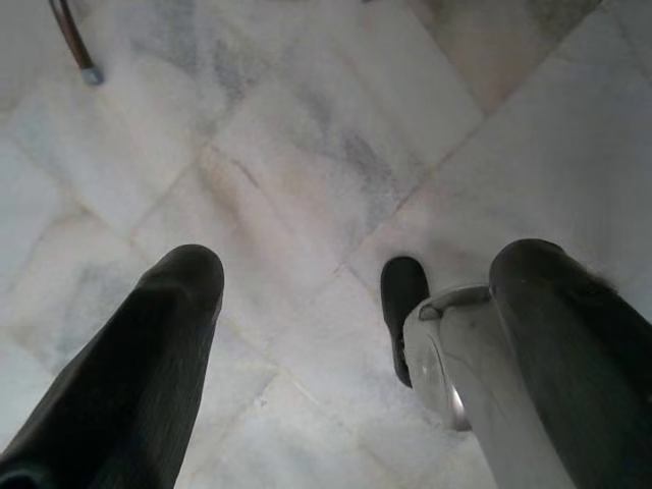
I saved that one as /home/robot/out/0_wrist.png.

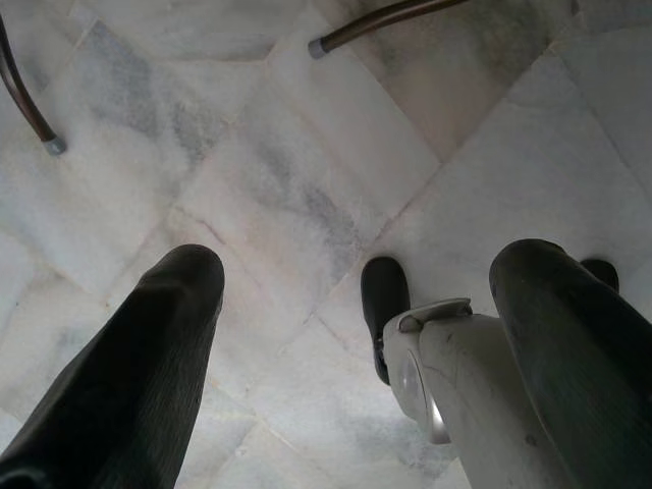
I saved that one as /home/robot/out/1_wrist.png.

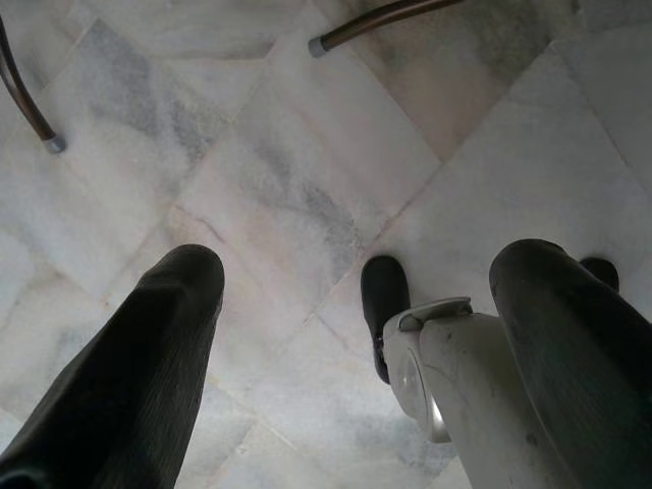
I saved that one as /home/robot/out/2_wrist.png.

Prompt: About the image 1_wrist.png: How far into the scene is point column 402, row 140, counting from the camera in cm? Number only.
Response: 60.6

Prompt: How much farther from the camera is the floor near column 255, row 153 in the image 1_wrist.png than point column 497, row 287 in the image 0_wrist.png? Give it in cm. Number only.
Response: 51.9

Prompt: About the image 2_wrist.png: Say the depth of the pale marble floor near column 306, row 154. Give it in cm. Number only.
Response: 61.4

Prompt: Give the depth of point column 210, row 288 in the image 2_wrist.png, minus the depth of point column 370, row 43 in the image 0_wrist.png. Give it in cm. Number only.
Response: -50.4

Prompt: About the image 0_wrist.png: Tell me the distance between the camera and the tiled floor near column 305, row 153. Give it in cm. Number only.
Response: 60.6

